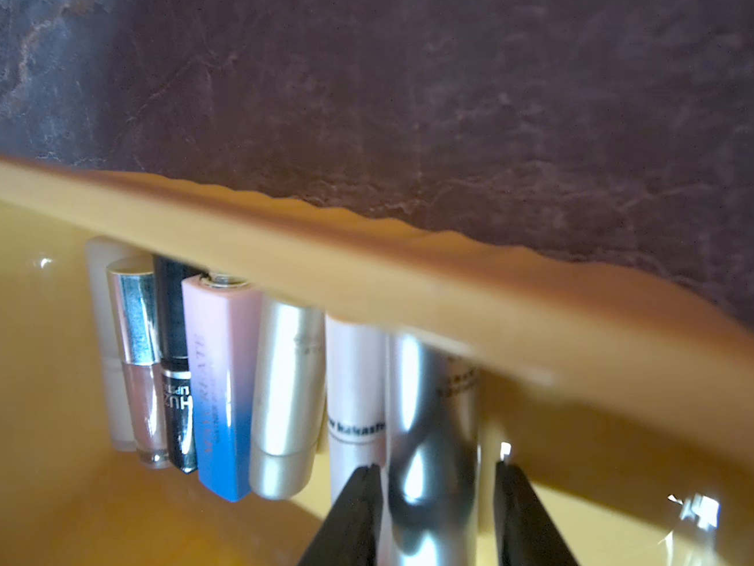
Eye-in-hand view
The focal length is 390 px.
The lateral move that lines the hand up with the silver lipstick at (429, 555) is 1 millimeter to the left.
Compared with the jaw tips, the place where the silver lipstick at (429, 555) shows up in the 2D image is lower.
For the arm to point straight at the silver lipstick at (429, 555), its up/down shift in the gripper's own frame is 8 millimeters down.
